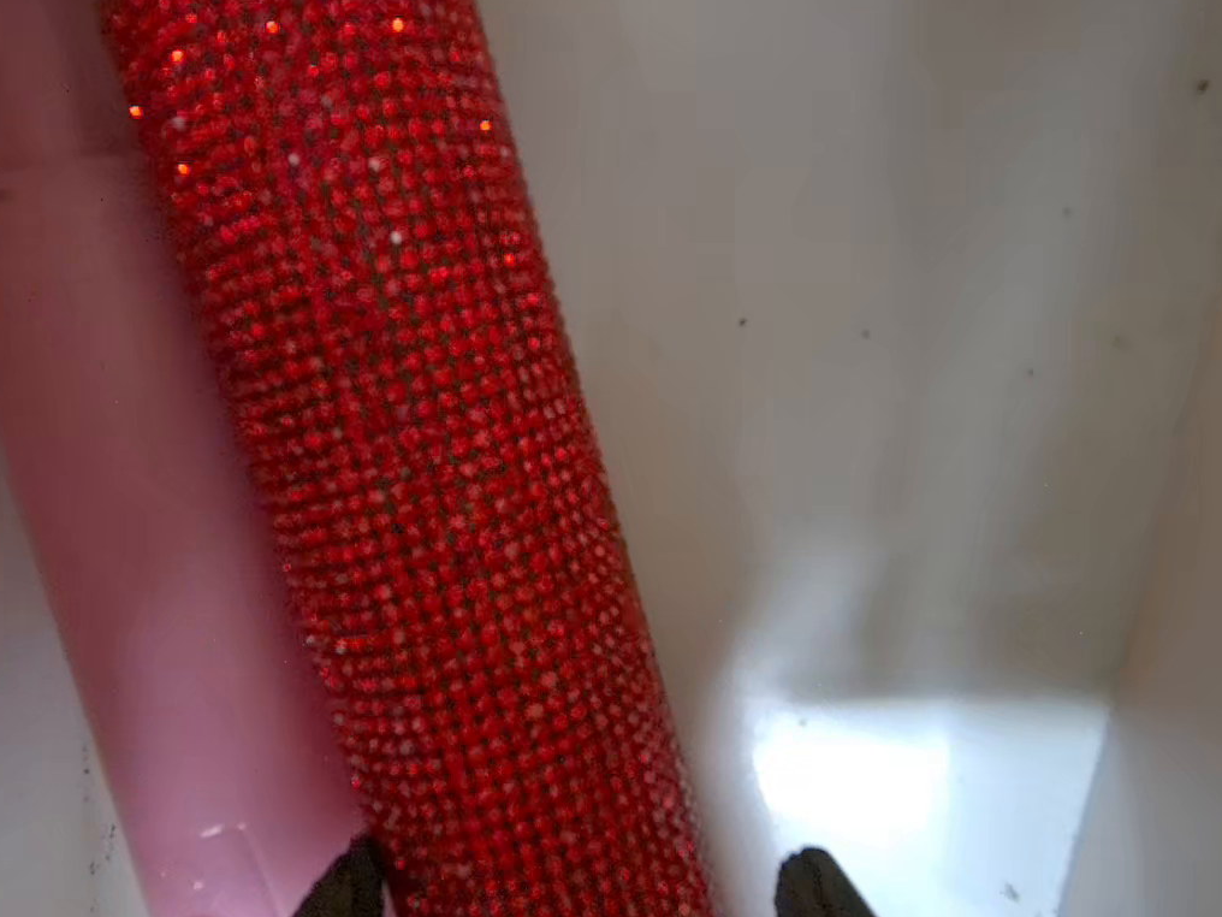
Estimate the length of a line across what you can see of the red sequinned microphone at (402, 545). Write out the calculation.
Real span: about 3.9 cm
Endpoints: (285, 578), (606, 489)
Span in the image = sqrt((606 - 285)^2 + (578 - 489)^2) = 333 px
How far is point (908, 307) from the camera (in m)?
0.107
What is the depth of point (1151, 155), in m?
0.096
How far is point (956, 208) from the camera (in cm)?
10.3
